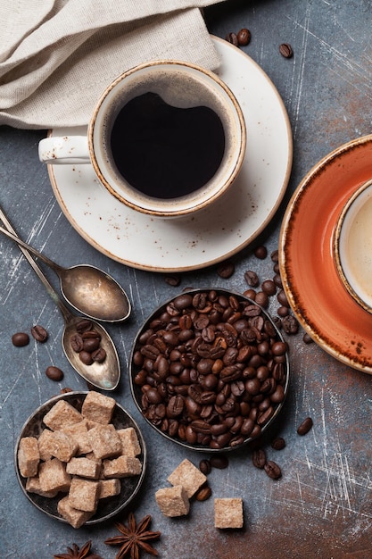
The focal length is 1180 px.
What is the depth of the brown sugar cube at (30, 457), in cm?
72.4
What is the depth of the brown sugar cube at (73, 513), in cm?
72.1
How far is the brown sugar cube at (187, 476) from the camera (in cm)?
73.7
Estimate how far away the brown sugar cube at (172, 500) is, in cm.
73.0
